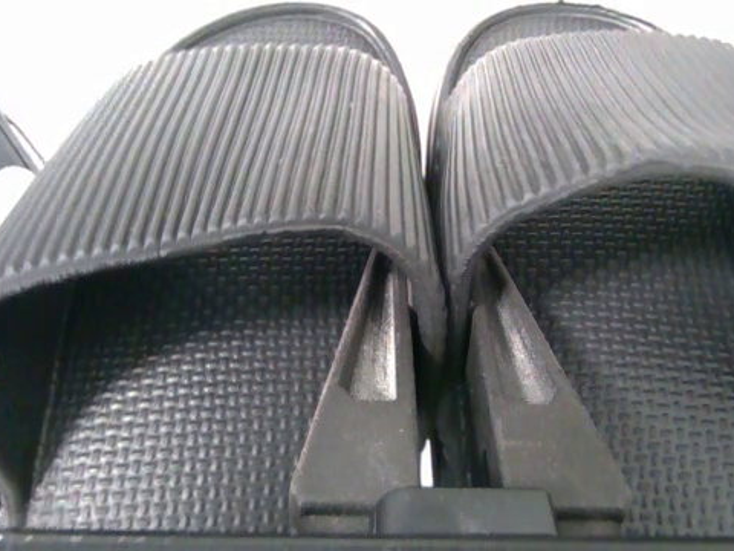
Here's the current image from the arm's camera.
point x=589, y=251 camera range (cm): 12
point x=320, y=297 camera range (cm): 12
sensor-to-point x=682, y=248 distance (cm): 13
